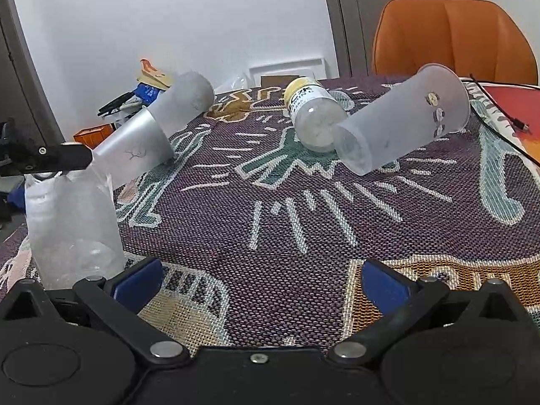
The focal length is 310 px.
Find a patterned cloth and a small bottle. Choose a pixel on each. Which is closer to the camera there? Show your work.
Patterned cloth: pixel (313, 227), depth ≈ 25.6 cm
Small bottle: pixel (313, 113), depth ≈ 33.3 cm
Compare the depths: 25.6 < 33.3
Closer to the camera: patterned cloth
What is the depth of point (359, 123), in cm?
27.8
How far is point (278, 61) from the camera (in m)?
1.764
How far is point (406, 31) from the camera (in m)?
0.664
